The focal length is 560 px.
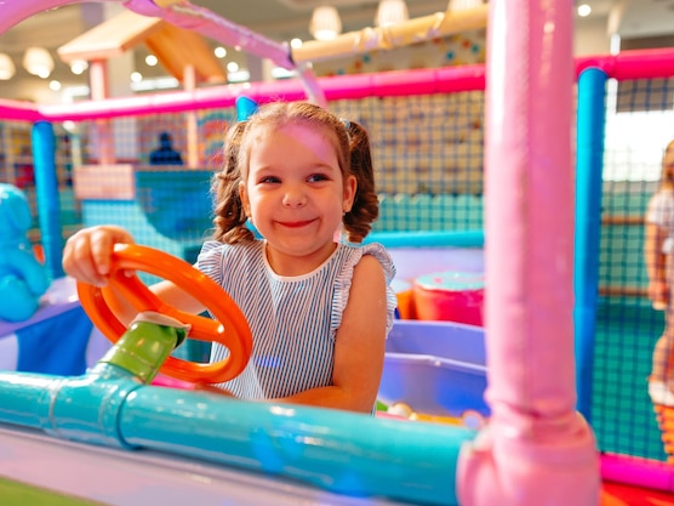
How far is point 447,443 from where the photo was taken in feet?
1.24

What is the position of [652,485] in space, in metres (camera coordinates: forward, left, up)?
(1.28, -0.71, -0.52)

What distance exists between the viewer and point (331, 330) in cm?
82

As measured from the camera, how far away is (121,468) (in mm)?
476

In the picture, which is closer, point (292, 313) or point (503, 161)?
point (503, 161)

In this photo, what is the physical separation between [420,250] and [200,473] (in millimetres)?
1760

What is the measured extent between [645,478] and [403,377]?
59 centimetres

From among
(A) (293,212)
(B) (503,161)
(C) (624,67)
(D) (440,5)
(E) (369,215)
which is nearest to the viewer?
(B) (503,161)

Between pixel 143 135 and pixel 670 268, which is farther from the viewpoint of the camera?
pixel 143 135

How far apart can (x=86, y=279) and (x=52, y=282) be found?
1.46 m

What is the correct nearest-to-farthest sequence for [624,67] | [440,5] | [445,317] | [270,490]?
[270,490], [624,67], [445,317], [440,5]

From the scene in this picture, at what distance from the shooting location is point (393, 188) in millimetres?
4009

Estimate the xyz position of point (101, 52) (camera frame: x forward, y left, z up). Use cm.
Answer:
(309, 132, 112)

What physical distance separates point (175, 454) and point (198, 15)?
41.2 inches

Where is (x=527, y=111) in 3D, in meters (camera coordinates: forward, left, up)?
(0.31, -0.10, 0.08)

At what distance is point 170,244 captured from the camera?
212cm

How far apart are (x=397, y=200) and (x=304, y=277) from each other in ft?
8.68

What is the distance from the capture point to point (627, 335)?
10.2 ft

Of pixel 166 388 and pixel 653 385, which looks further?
pixel 653 385

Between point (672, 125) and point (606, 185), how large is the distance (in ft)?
5.66

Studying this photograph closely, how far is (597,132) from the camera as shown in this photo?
1205 mm

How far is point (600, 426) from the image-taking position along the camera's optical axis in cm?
180

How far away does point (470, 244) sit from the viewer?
2.14 meters
